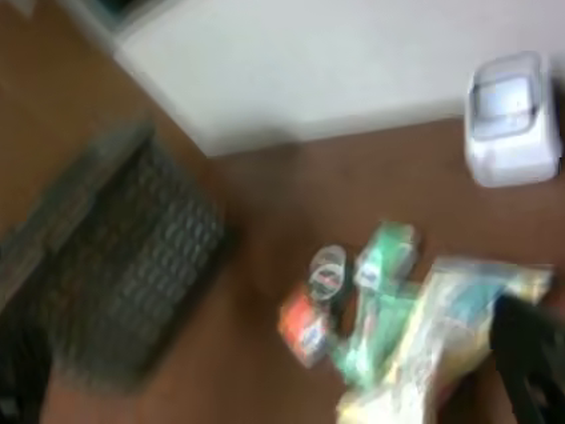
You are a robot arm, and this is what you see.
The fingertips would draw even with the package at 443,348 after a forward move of 0.19 m.
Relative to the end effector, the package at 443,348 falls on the right.
